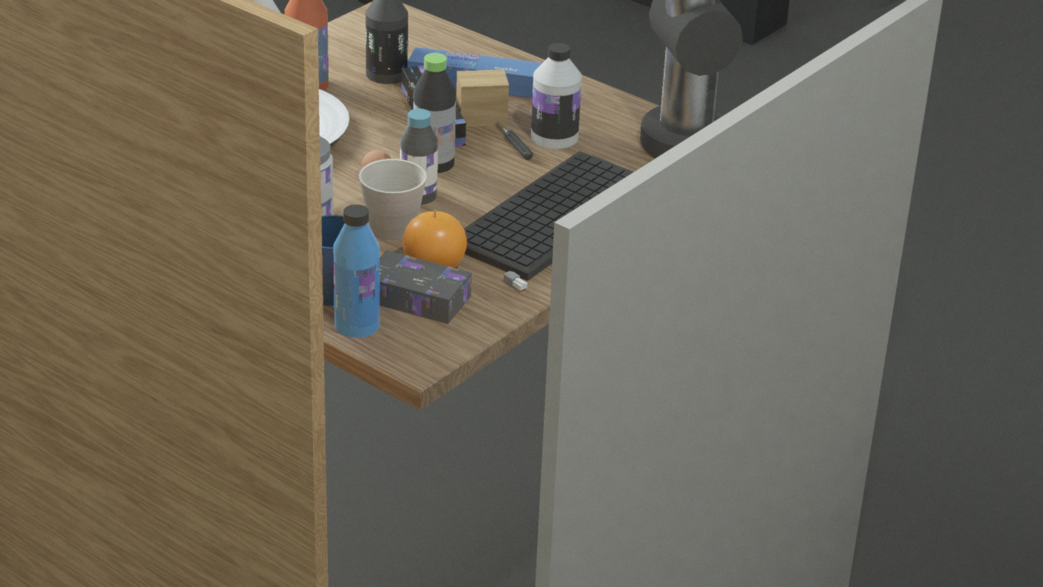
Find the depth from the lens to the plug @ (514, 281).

2.67 m

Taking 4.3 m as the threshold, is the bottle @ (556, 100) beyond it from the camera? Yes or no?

No

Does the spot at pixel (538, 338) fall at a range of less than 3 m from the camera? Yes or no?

No

